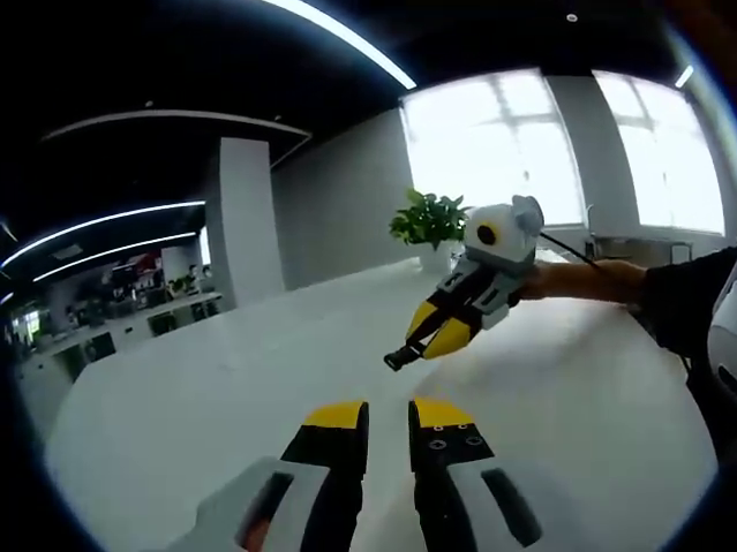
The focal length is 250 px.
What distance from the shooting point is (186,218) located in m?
3.834

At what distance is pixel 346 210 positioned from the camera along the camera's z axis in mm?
2989

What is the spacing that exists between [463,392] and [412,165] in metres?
2.652

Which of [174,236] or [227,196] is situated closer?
[227,196]

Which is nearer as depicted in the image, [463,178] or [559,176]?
[559,176]

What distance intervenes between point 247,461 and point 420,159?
2.829 meters

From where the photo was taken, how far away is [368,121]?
2623 mm

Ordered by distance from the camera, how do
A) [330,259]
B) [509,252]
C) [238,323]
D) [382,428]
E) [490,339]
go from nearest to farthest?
1. [382,428]
2. [509,252]
3. [490,339]
4. [238,323]
5. [330,259]

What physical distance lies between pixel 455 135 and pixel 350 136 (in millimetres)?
1332

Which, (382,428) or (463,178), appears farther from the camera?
(463,178)

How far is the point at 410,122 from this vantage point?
2441 mm

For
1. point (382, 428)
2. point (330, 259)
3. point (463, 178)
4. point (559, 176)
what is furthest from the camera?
point (330, 259)

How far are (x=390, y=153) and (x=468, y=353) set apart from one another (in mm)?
2746

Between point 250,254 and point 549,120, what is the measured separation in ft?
11.940

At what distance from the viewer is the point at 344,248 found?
310.7 cm

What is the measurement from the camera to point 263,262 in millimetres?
2828

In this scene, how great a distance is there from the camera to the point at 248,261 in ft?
8.732

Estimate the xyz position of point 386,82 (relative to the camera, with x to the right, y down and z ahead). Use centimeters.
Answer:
(17.7, -221.4, 213.4)

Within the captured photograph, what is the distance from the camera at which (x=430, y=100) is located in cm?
223.4

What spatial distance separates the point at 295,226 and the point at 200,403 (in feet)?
11.583

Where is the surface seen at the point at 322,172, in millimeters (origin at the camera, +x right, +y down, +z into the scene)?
(-641, -1428, 3116)

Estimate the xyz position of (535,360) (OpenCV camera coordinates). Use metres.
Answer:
(0.186, 0.092, 0.214)

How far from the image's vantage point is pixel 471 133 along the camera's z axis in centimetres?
209.5
